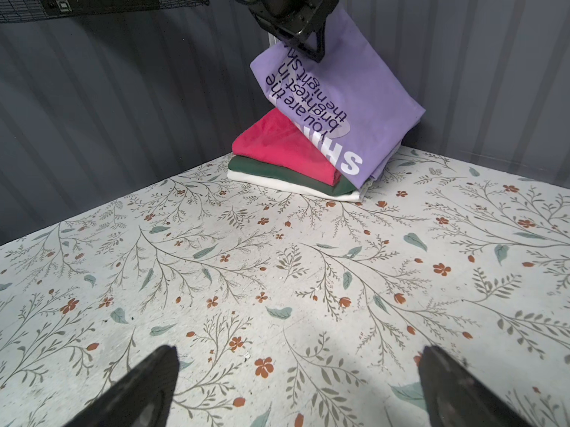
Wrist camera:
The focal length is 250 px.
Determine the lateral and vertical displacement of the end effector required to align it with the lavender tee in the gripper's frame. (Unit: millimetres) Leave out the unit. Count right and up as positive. (71, 68)
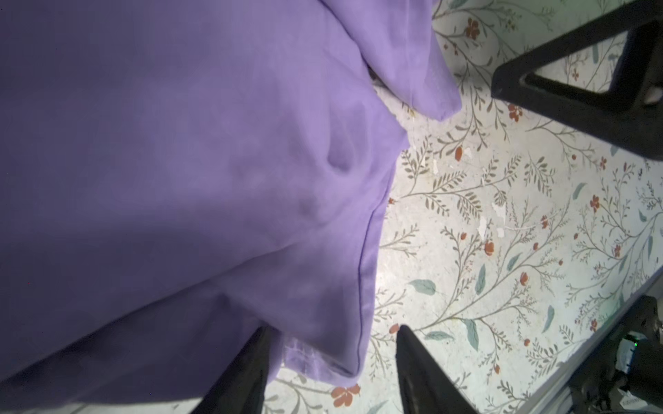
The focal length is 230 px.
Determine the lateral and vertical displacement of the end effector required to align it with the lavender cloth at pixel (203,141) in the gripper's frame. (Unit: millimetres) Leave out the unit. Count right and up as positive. (-41, 71)
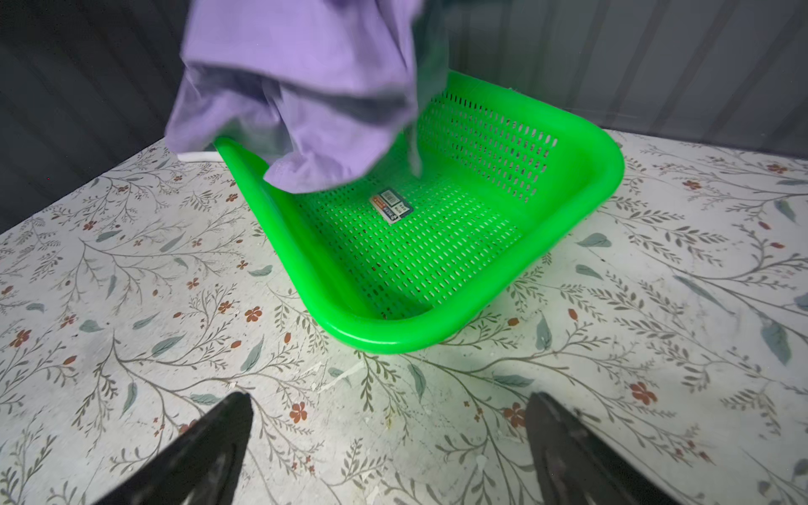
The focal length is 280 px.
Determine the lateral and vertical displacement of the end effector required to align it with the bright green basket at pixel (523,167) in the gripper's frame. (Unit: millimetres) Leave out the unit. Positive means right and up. (141, 24)
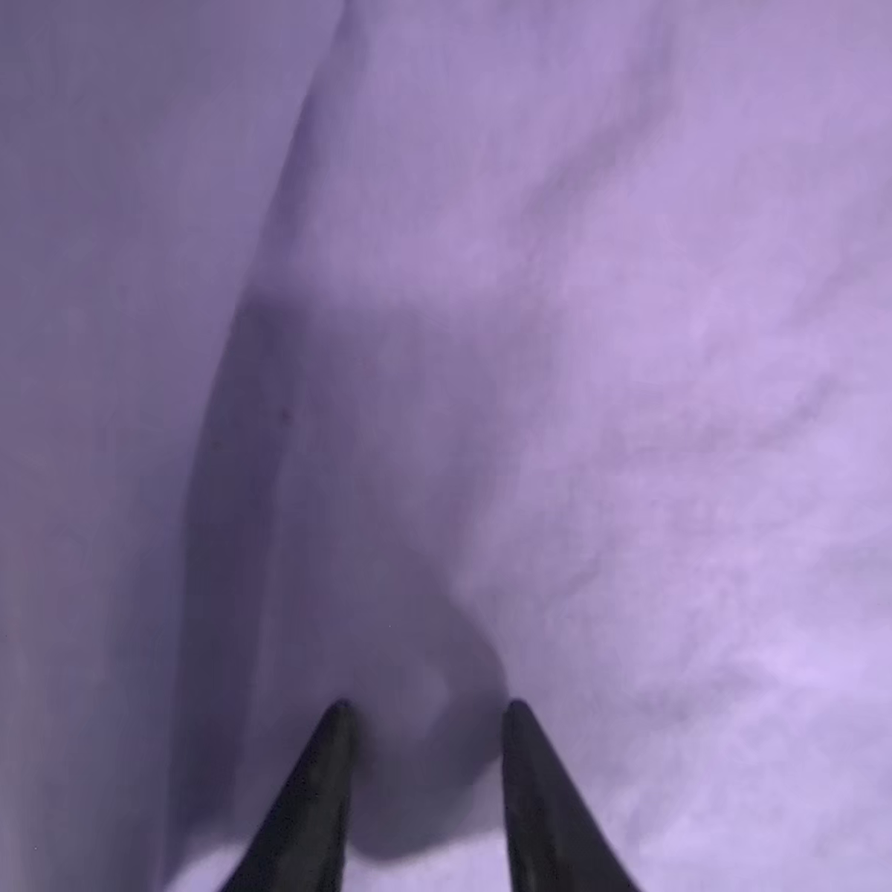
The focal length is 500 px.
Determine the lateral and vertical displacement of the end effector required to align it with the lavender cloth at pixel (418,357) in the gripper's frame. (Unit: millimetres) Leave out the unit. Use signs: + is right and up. (0, 58)
